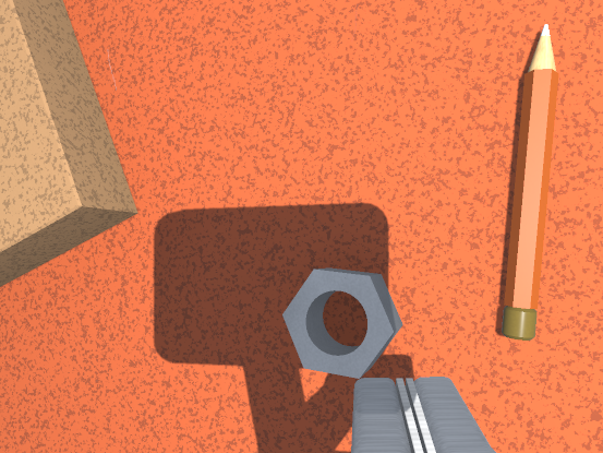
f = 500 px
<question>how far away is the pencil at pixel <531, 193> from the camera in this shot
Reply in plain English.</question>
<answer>In this image, the depth of the pencil at pixel <531, 193> is roughly 14.5 cm.</answer>
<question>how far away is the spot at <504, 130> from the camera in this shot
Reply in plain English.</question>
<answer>In this image, the depth of the spot at <504, 130> is roughly 15.8 cm.</answer>
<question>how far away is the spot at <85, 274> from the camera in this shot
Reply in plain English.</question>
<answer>In this image, the depth of the spot at <85, 274> is roughly 21.5 cm.</answer>
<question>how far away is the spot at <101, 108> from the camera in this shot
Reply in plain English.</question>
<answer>In this image, the depth of the spot at <101, 108> is roughly 21.6 cm.</answer>
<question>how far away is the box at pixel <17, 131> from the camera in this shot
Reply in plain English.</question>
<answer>In this image, the depth of the box at pixel <17, 131> is roughly 19.0 cm.</answer>
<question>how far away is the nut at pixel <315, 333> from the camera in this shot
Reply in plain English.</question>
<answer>In this image, the depth of the nut at pixel <315, 333> is roughly 16.5 cm.</answer>
